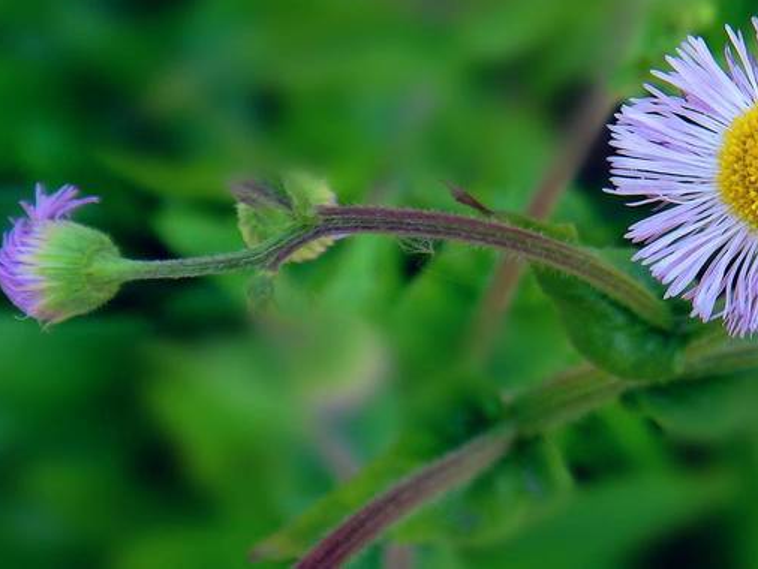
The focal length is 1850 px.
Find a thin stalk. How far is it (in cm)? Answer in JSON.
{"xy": [414, 228], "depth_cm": 10.4}
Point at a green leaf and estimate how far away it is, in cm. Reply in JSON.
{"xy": [611, 330], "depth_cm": 11.2}
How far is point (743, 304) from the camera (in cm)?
10.5
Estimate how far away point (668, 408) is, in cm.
11.9
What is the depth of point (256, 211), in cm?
10.5
